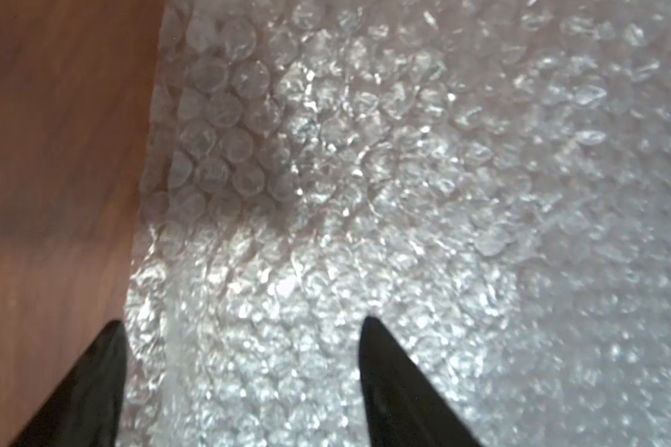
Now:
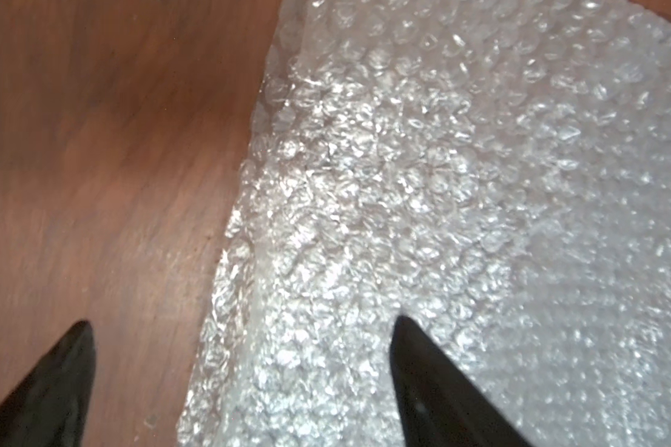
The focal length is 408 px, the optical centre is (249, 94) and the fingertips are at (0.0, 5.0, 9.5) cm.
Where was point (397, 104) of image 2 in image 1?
[340, 74]
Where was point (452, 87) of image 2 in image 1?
[417, 45]
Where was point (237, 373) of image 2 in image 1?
[169, 411]
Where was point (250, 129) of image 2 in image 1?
[155, 117]
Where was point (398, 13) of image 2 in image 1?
out of view
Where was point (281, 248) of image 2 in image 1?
[207, 264]
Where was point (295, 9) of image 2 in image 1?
out of view
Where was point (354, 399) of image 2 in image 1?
[320, 435]
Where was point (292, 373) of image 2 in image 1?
[238, 408]
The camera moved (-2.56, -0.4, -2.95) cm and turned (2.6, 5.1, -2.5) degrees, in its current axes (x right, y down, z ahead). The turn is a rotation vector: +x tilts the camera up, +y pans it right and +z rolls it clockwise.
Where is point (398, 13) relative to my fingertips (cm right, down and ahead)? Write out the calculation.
In image 1: out of view, so can't triangulate
Depth by eye ≈ 14.3 cm
Right of the camera = (x − centre x) × depth / focal length = (398 − 249) × 14.3 / 408 = 5.2 cm
Down from the camera = (y − centre y) × depth / focal length = (13 − 94) × 14.3 / 408 = -2.8 cm
Offset = (right, down, depth) − fingertips = (5.2, -2.8, 14.3) − (0.0, 5.0, 9.5) = (5.2, -7.8, 4.8) cm
If I closed now, would that point be between the fingertips? no
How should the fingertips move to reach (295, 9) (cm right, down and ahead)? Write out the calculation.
In image 1: out of view, so can't triangulate
Depth by eye ≈ 13.7 cm
Right of the camera ≈ 1.5 cm
Down from the camera ≈ -2.7 cm
Offset = (right, down, depth) − fingertips = (1.5, -2.7, 13.7) − (0.0, 5.0, 9.5) = (1.5, -7.7, 4.2) cm
If I closed now, would that point be between the fingertips? no
